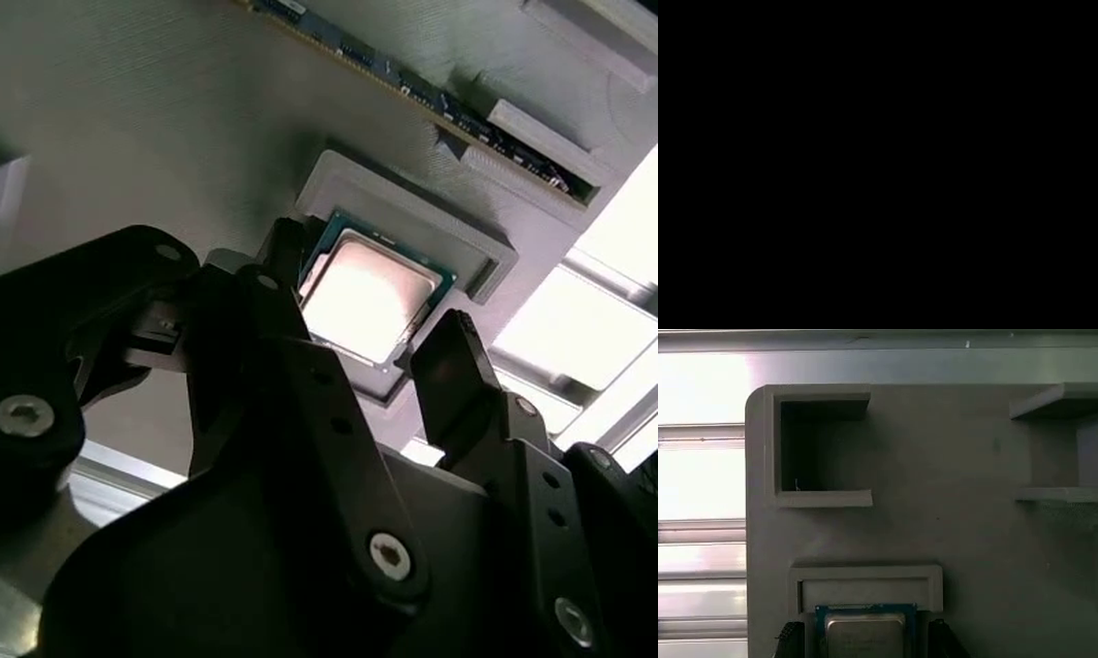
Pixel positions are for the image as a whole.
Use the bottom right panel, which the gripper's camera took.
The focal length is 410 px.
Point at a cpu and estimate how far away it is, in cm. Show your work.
Position in the image: (862, 657)
Opposite edges: (819, 654), (917, 653)
Size in the image = √((917 - 819)² + (654 - 653)²) = 98 px
Real size ≈ 3.6 cm
Distance from the camera = focal length × real size / size in the image = 410 × 3.6 / 98 = 15.1 cm
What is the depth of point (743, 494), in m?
0.170
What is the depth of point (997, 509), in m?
0.165
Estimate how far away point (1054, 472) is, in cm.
16.6
